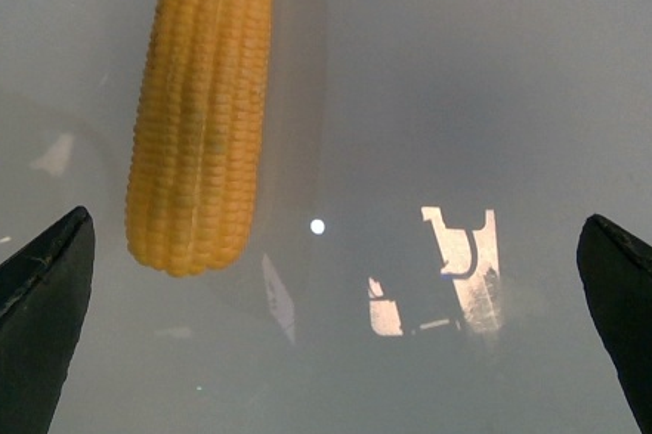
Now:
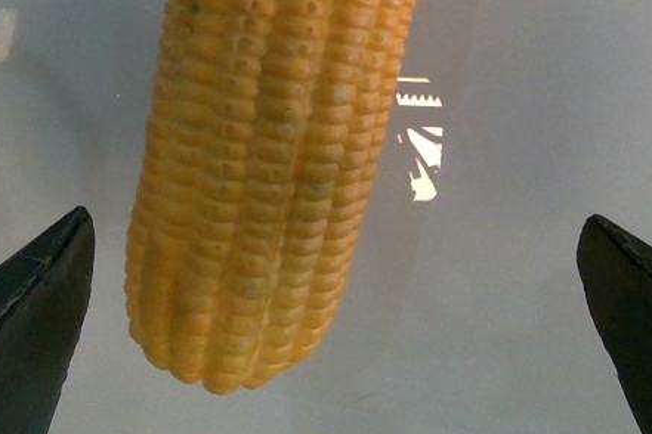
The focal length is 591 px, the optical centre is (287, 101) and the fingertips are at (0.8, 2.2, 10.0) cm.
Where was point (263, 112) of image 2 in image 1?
[183, 109]
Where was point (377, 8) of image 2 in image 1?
[238, 57]
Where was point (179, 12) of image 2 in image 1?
[147, 71]
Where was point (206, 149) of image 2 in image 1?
[158, 132]
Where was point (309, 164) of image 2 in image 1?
[209, 135]
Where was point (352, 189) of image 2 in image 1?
[237, 153]
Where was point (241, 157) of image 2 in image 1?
[175, 133]
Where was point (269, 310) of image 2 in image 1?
[195, 217]
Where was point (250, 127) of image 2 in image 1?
[178, 118]
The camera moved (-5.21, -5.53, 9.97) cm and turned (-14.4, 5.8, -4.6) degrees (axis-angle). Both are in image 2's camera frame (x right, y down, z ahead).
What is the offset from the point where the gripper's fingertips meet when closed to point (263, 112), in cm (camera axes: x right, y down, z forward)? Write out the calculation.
Same point in image 1: (183, 109)
Lens distortion: small
With the camera's turn undone = (183, 109) rotated by (14.4, -5.8, 4.6) degrees = (121, -55)
Shift in y = -55 - 112 = -167 px
Pixels from centre = -55 - 101 = -156 px
Depth = (focal length * move down - pixels from centre * move ahead) / shift = (591 * (-5.53) - (-156) * 9.97) / (-167) = (-3268.23 - (-1555.32)) / (-167) = -1712.91 / (-167) = 10.3 cm
Right of the camera = (x - centre x) * depth / focal length = (263 - 287) * 10.3 / 591 = -0.4 cm
Down from the camera = (y - centre y) * depth / focal length = (112 - 101) * 10.3 / 591 = 0.2 cm
Offset = (right, down, depth) - fingertips = (-0.4, 0.2, 10.3) - (0.8, 2.2, 10.0) = (-1.2, -2.0, 0.3) cm
Would the fingertips close on that exact spot? maybe
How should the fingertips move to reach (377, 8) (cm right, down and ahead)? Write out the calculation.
Same point in image 1: (238, 57)
Lens distortion: small
With the camera's turn undone = (238, 57) rotated by (14.4, -5.8, 4.6) degrees = (183, -107)
Shift in x = 183 - 377 = -194 px
Pixels from centre = 183 - 287 = -104 px
Depth = (focal length * move right - pixels from centre * move ahead) / shift = (591 * (-5.21) - (-104) * 9.97) / (-194) = (-3079.11 - (-1036.88)) / (-194) = -2042.23 / (-194) = 10.5 cm
Right of the camera = (x - centre x) * depth / focal length = (377 - 287) * 10.5 / 591 = 1.6 cm
Down from the camera = (y - centre y) * depth / focal length = (8 - 101) * 10.5 / 591 = -1.7 cm
Offset = (right, down, depth) - fingertips = (1.6, -1.7, 10.5) - (0.8, 2.2, 10.0) = (0.8, -3.9, 0.5) cm
Would the fingertips close on that exact spot? no
